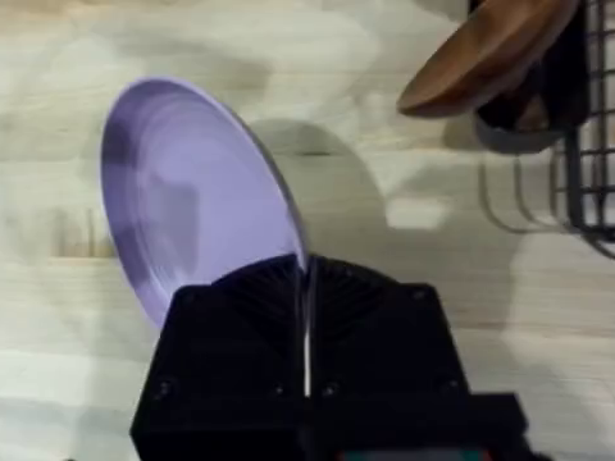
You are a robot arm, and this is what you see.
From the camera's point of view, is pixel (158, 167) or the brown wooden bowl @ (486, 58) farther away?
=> pixel (158, 167)
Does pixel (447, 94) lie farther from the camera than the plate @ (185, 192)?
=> no
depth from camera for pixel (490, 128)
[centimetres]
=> 25.5 centimetres
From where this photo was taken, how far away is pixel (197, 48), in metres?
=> 0.410 metres
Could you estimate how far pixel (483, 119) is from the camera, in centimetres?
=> 24.8 centimetres
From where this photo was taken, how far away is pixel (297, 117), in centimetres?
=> 38.9 centimetres
